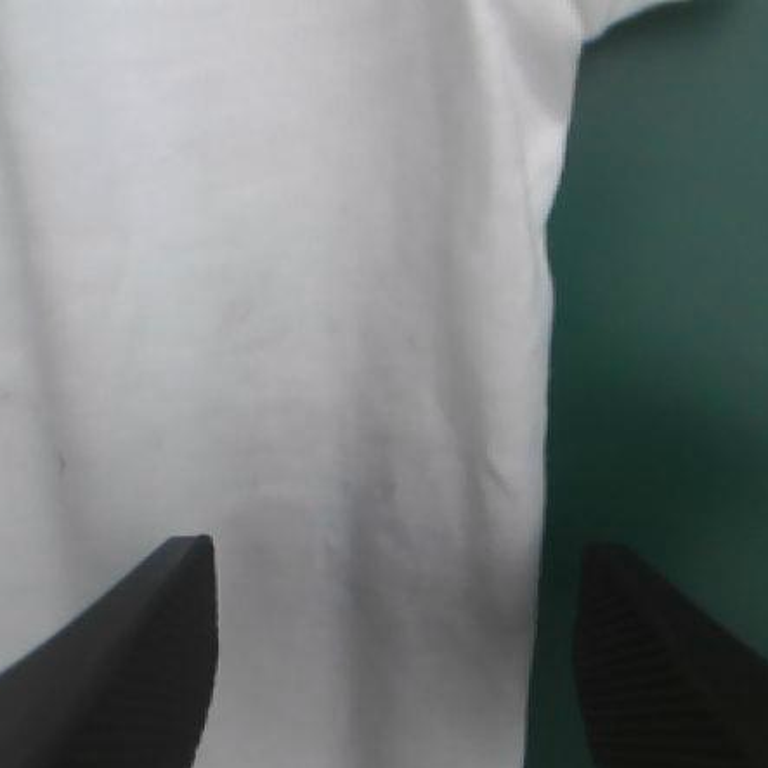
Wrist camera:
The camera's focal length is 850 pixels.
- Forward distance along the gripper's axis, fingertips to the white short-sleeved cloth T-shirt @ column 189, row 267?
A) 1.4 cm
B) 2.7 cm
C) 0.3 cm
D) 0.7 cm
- B
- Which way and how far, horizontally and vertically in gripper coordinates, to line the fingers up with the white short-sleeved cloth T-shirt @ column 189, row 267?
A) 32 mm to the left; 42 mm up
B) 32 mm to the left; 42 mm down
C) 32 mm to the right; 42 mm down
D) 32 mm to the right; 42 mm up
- A
